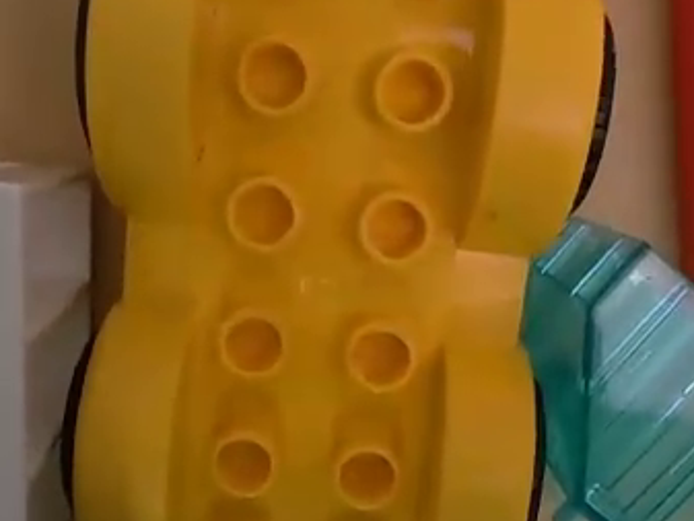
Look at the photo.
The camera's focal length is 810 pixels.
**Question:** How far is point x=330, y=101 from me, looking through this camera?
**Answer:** Approximately 100 mm.

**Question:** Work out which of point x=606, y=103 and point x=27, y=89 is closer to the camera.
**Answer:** I'd say point x=606, y=103.

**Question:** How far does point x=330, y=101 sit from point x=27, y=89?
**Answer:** The distance is about 51 mm.

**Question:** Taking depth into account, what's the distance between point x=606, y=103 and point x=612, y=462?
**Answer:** The distance is about 44 mm.

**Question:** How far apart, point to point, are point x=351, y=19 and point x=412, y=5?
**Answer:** I get 8 mm.

